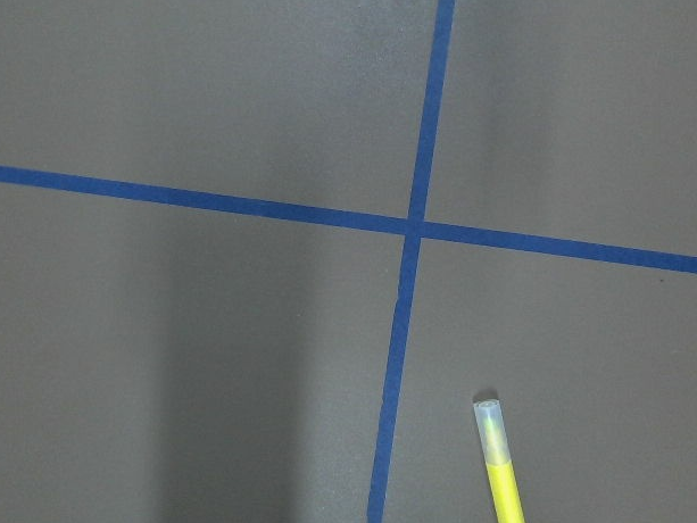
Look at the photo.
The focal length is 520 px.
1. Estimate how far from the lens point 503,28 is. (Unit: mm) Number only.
314
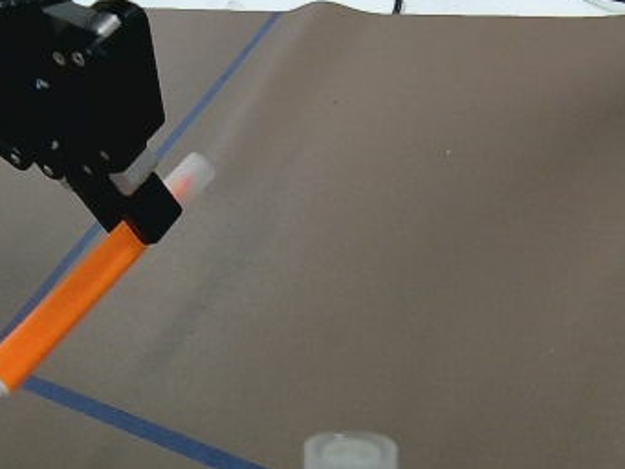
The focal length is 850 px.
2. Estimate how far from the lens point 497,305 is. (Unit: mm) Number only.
463
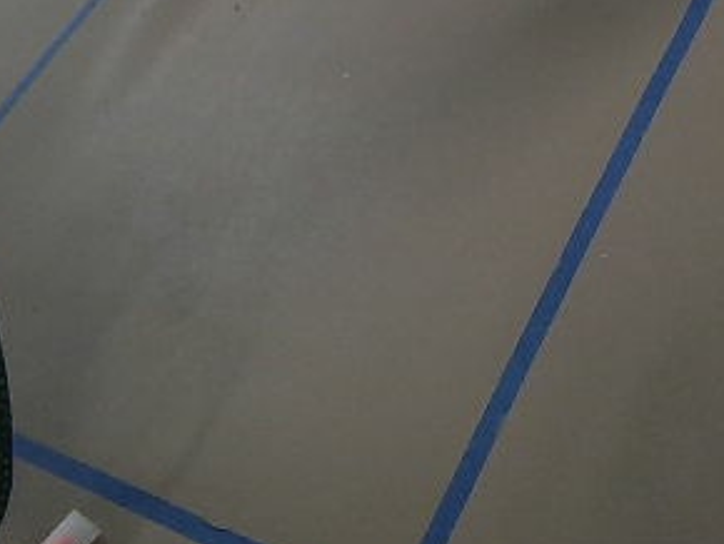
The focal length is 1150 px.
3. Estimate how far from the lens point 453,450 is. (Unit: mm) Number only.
456
